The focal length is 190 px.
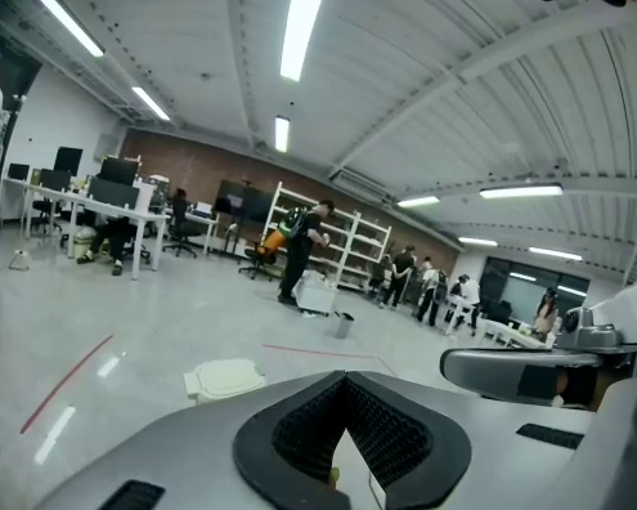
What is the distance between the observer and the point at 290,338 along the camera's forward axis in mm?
1801

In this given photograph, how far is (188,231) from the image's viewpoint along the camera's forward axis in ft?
10.867

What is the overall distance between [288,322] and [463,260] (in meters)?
6.127

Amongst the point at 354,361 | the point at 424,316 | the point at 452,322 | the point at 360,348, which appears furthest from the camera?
the point at 424,316

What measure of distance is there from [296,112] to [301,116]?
10.6 cm

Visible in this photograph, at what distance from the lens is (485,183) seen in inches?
96.86

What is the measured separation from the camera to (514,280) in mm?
4166

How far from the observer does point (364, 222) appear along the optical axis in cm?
460.7

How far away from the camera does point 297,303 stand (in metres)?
2.653

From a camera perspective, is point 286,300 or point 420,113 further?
point 286,300

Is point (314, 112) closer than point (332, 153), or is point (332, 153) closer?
point (314, 112)

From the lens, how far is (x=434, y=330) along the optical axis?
3.463 m

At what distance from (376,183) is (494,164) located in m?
2.722

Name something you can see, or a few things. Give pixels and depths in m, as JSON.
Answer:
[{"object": "bin", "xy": [221, 377], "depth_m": 0.618}]

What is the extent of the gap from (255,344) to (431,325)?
3889mm

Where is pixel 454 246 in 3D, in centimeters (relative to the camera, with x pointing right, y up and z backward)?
(444.9, 37.0, -552.3)

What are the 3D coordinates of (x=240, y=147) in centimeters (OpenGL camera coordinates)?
(-191.9, 261.6, -439.7)

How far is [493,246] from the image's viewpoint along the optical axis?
4.719 meters
